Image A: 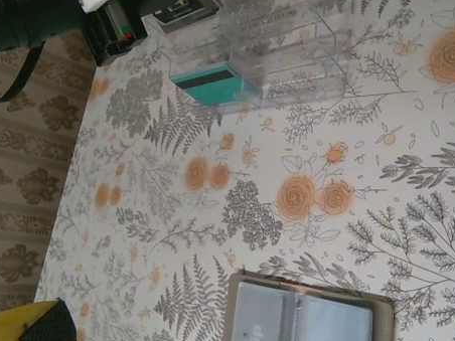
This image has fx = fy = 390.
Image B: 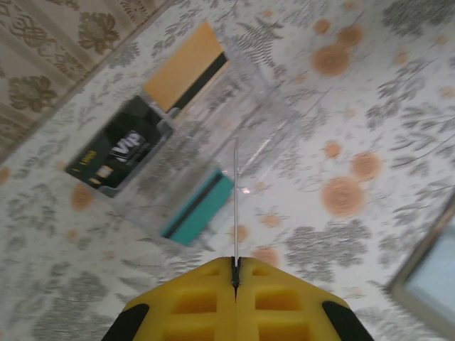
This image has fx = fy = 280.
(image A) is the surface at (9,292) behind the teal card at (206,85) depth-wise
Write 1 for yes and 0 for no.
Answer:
1
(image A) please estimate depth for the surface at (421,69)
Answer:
Estimated at 11.5 inches.
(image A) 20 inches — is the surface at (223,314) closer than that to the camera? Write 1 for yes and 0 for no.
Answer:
1
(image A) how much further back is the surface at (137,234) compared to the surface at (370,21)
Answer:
Roughly 7.1 inches farther from the camera.
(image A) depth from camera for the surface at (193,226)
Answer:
Approximately 17.5 inches.
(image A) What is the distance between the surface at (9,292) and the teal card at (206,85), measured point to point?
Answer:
About 22.3 inches.
